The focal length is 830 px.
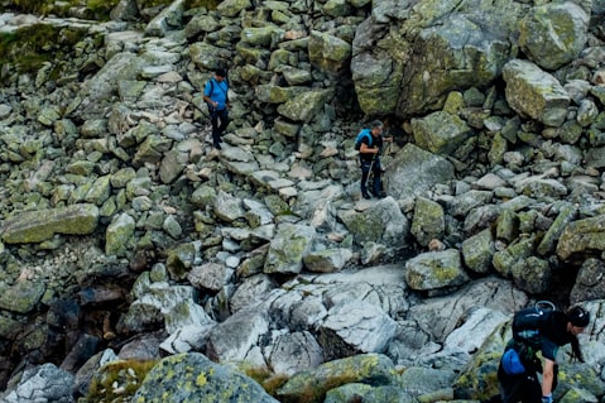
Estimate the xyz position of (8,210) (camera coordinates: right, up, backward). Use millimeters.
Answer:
(-8804, -269, -24582)

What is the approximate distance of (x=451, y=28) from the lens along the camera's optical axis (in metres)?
23.5

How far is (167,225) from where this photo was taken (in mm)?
23004

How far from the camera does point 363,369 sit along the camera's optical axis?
1502 cm

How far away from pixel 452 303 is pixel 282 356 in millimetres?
3998

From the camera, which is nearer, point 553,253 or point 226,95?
point 553,253

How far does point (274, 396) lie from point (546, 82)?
12.0m

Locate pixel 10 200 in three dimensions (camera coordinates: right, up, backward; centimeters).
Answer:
(-882, 3, -2484)

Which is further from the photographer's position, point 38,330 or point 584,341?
point 38,330

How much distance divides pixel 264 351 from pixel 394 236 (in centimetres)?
475

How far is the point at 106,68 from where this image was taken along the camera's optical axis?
2737 cm

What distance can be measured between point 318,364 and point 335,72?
423 inches

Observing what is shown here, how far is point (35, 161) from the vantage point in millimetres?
25725

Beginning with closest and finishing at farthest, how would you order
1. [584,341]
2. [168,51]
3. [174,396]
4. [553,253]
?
[174,396], [584,341], [553,253], [168,51]

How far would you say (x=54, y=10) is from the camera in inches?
1260

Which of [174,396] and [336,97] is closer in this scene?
[174,396]

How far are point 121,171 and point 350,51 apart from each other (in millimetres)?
7711

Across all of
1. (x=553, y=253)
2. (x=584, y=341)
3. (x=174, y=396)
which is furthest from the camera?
(x=553, y=253)

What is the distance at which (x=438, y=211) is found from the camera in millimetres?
20700

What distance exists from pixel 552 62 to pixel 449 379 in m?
11.3

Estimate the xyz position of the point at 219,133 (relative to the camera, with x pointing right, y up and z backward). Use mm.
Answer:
(-2466, 2004, -24496)

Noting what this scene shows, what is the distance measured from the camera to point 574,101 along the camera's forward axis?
22.0 meters

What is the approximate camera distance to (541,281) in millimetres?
18368
